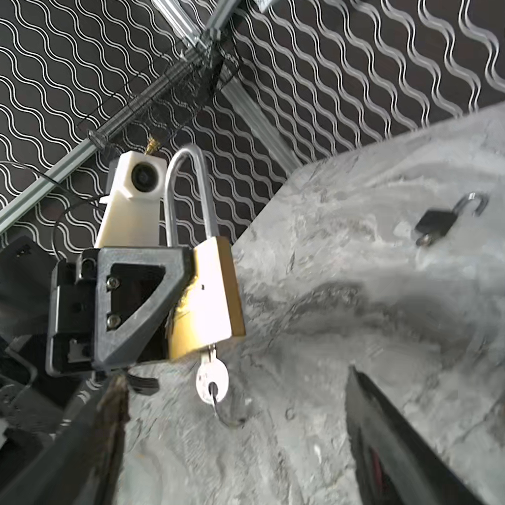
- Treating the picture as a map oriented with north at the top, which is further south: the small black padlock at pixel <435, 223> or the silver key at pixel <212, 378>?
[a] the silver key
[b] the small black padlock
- a
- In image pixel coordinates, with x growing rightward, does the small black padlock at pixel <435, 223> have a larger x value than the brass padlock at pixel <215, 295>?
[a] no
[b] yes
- b
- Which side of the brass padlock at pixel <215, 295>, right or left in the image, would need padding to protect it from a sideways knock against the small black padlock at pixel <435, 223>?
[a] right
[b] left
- a
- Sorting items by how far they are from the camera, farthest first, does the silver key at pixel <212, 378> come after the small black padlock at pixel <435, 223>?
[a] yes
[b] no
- a
